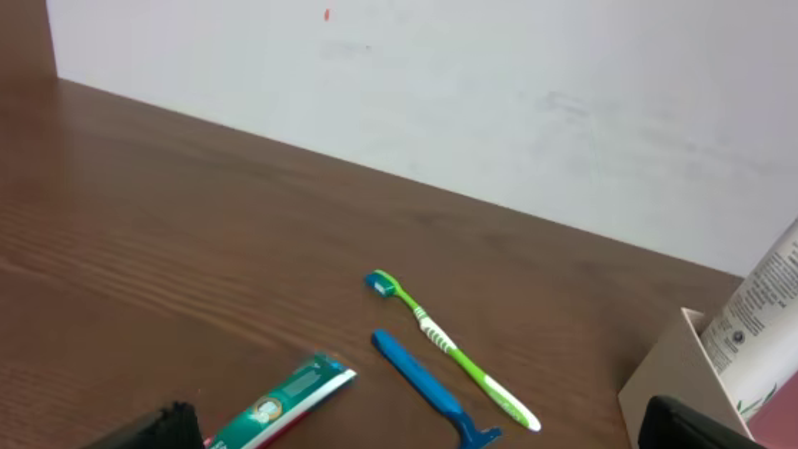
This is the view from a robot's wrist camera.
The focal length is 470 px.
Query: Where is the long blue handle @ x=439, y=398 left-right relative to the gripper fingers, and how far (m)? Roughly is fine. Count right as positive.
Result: 0.02
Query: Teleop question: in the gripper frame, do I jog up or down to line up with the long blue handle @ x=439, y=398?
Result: down
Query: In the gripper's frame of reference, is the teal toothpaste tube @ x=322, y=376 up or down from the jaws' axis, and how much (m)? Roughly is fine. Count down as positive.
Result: 0.13
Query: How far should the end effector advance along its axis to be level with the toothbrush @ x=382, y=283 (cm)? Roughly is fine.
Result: 28
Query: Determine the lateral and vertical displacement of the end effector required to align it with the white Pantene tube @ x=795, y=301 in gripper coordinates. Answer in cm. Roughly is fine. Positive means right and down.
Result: 21, 6
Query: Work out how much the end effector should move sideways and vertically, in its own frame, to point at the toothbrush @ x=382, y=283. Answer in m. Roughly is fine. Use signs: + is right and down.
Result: -0.02, 0.12
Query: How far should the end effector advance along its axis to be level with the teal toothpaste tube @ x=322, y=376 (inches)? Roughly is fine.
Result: 6
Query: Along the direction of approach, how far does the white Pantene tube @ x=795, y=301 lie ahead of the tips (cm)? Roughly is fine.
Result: 15
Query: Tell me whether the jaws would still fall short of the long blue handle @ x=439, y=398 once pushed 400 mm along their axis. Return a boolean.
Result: false
